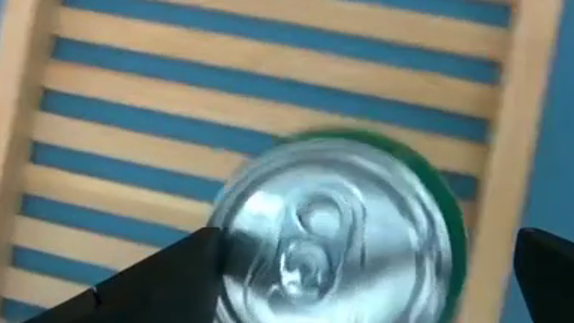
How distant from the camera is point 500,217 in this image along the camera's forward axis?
0.666ft

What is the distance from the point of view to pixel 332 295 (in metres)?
0.12

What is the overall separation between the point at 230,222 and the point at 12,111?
7.25 inches

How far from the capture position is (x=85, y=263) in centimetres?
25.1

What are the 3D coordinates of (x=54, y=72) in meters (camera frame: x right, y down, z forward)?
(-0.119, -0.046, 0.257)

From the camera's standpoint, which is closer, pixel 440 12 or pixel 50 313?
pixel 50 313

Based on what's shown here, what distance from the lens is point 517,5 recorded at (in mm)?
207

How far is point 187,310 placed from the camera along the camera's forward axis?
0.288 ft

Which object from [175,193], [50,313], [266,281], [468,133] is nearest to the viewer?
[50,313]

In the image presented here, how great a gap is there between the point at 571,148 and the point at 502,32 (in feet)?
0.21

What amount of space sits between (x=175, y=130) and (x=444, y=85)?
0.436 ft

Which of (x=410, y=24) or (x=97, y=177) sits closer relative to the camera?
(x=410, y=24)

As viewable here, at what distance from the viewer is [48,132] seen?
25.7cm

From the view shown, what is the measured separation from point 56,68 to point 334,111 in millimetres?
145

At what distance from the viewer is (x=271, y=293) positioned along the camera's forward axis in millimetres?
117

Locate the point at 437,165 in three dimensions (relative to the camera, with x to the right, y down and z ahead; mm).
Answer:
(69, 2, 218)

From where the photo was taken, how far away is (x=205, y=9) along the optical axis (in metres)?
0.24

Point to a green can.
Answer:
(335, 259)
